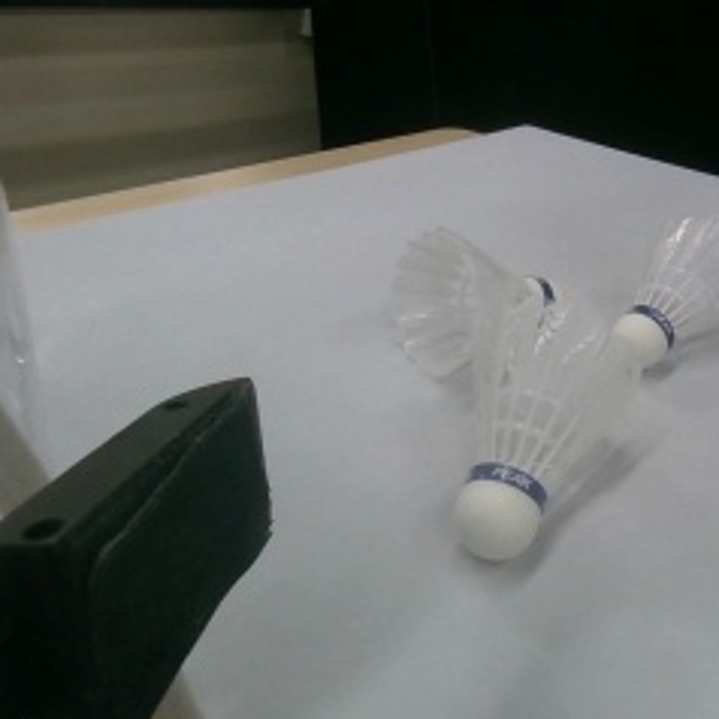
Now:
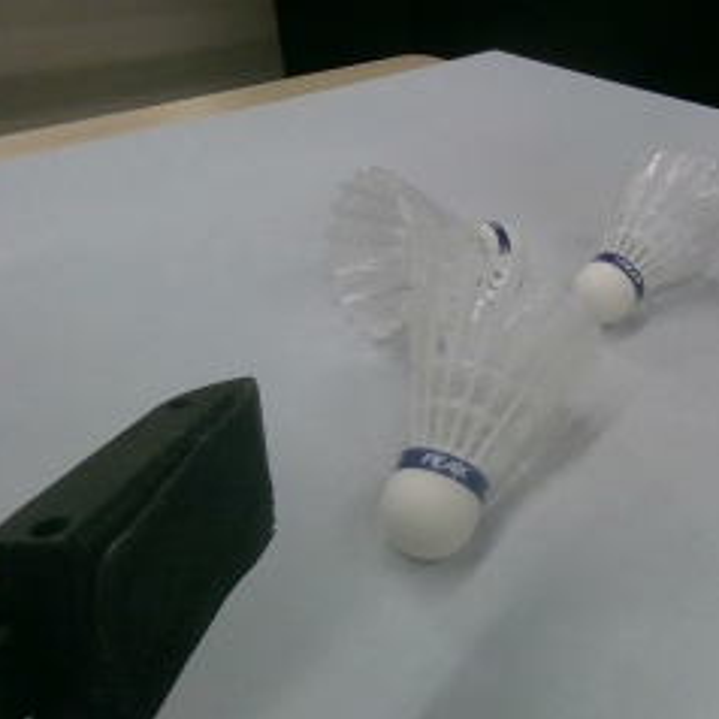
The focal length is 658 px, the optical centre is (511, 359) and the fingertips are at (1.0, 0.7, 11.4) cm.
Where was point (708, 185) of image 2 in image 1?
out of view
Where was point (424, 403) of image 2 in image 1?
[491, 425]
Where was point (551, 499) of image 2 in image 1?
[598, 516]
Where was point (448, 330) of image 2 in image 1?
[512, 364]
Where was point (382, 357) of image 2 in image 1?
[442, 393]
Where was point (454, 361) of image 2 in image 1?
[518, 390]
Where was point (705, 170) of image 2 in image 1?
out of view
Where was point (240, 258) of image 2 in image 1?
[310, 306]
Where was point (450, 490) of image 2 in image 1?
[516, 498]
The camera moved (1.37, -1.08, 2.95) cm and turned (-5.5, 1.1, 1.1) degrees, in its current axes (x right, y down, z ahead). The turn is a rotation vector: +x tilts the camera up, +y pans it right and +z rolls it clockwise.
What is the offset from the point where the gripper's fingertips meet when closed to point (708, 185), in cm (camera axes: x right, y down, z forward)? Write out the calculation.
In image 1: out of view, so can't triangulate
Depth by eye ~ 27.4 cm
Right of the camera = (x - centre x) * depth / focal length = (708 - 511) * 27.4 / 658 = 8.2 cm
Down from the camera = (y - centre y) * depth / focal length = (185 - 359) * 27.4 / 658 = -7.2 cm
From the fingertips = (right, down, depth) - fingertips = (8.2, -7.2, 27.4) - (1.0, 0.7, 11.4) = (7.2, -7.9, 16.0) cm
Is that point where the fingertips would close? no
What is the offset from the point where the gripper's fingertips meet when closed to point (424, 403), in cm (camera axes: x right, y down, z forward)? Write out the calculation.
In image 1: (491, 425)
Lens distortion: small
With the camera's turn undone = (491, 425) rotated by (5.5, -1.1, -1.1) degrees = (479, 362)
Shift in x = 479 - 424 = 55 px
Pixels from centre = 479 - 511 = -32 px
Depth = (focal length * move right - pixels from centre * move ahead) / shift = (658 * 1.37 - (-32) * 2.95) / 55 = (901.46 - (-94.4)) / 55 = 995.86 / 55 = 18.1 cm
Right of the camera = (x - centre x) * depth / focal length = (424 - 511) * 18.1 / 658 = -2.4 cm
Down from the camera = (y - centre y) * depth / focal length = (403 - 359) * 18.1 / 658 = 1.2 cm
From the fingertips = (right, down, depth) - fingertips = (-2.4, 1.2, 18.1) - (1.0, 0.7, 11.4) = (-3.4, 0.5, 6.7) cm
Is that point where the fingertips would close? no
